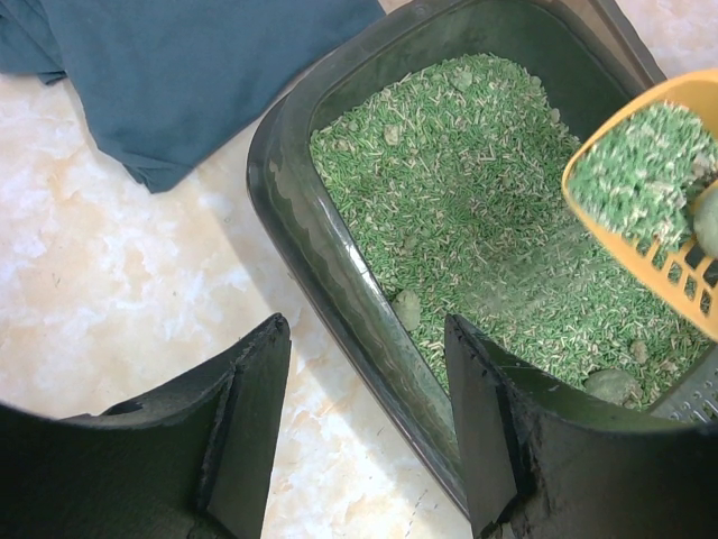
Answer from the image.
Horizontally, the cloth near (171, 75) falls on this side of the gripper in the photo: left
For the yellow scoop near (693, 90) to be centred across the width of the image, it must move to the left.
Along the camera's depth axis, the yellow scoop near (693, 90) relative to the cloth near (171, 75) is closer.
